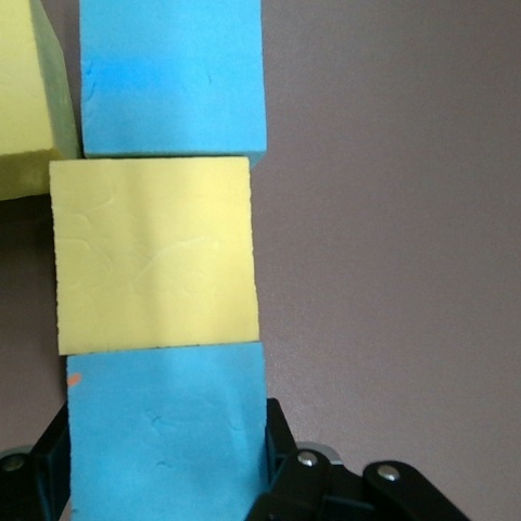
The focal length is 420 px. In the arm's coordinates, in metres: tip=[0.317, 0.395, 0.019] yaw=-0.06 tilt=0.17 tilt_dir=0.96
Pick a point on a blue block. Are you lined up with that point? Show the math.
Blue block: at (165, 418)
Spot straight below the gripper: (172, 415)
Error right in the picture ≈ -0.003 m
Error up in the picture ≈ 0.012 m
Picture right, in the arm's axes = (cos(yaw), sin(yaw)) = (cos(-0.06), sin(-0.06)) = (0.998, -0.060)
Picture up, in the arm's axes = (-sin(yaw), cos(yaw)) = (0.060, 0.998)
Move = error right × picture right + error up × picture up = -0.003 × (0.998, -0.060) + 0.012 × (0.060, 0.998) = (-0.002, 0.012) m
Goal = tip + move = (0.317, 0.395) + (-0.002, 0.012) = (0.315, 0.407) m
Length of the move = √((-0.002)² + 0.012²) = 0.012 m
Lined up (within 0.02 m)? 0.012 < 0.02, so yes
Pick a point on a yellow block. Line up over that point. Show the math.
Yellow block: at (154, 255)
Spot straight below the gripper: (172, 415)
Error right in the picture ≈ -0.006 m
Error up in the picture ≈ 0.062 m
Picture right, in the arm's axes = (cos(yaw), sin(yaw)) = (cos(-0.06), sin(-0.06)) = (0.998, -0.060)
Picture up, in the arm's axes = (-sin(yaw), cos(yaw)) = (0.060, 0.998)
Move = error right × picture right + error up × picture up = -0.006 × (0.998, -0.060) + 0.062 × (0.060, 0.998) = (-0.002, 0.062) m
Goal = tip + move = (0.317, 0.395) + (-0.002, 0.062) = (0.315, 0.457) m
Length of the move = √((-0.002)² + 0.062²) = 0.062 m
Lined up before moving (within 0.02 m)? 0.062 ≥ 0.02, so no
